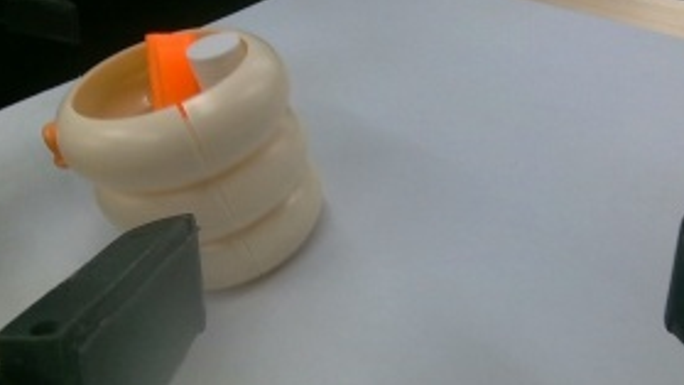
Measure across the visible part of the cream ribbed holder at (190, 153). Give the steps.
True span: about 12.7 cm
Opposite edges: (118, 55), (296, 251)
Span in the image = sqrt((296 - 118)^2 + (251 - 55)^2) = 265 px
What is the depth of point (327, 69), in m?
0.42
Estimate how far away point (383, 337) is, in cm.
22.8
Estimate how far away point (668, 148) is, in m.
0.28
